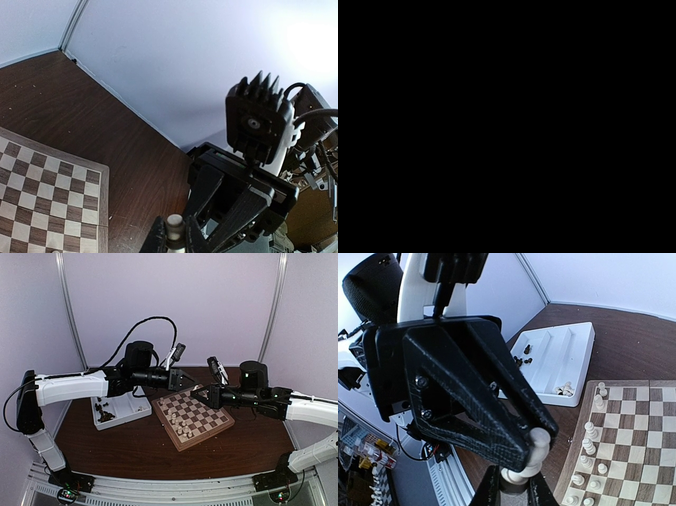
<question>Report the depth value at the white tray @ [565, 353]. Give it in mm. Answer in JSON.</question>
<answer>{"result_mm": 517}</answer>
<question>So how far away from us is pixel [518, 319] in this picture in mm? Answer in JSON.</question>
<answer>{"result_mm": 821}</answer>
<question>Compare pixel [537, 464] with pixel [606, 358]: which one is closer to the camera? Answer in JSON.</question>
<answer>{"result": "pixel [537, 464]"}</answer>
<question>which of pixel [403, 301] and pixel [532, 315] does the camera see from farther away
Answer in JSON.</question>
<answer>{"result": "pixel [532, 315]"}</answer>
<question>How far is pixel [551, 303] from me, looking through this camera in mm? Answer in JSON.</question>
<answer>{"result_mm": 787}</answer>
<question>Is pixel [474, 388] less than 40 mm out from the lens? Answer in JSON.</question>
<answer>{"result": false}</answer>
